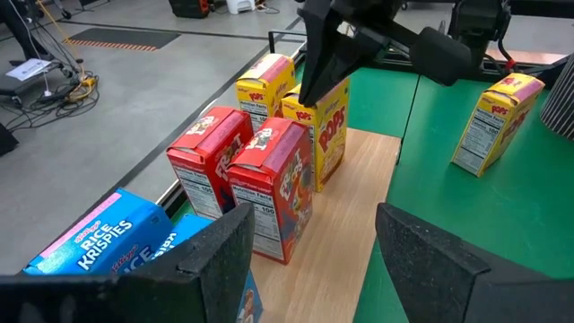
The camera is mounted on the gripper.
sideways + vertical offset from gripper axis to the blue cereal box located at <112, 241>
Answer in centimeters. left: 11.8 cm, then down: 4.9 cm
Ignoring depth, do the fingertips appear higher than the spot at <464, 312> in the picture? yes
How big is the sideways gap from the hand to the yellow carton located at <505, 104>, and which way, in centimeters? right: 24.1 cm
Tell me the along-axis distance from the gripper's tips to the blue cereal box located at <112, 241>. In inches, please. about 2.0 in
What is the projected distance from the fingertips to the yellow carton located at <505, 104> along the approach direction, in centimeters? about 24.4 cm
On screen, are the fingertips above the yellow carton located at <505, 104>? no
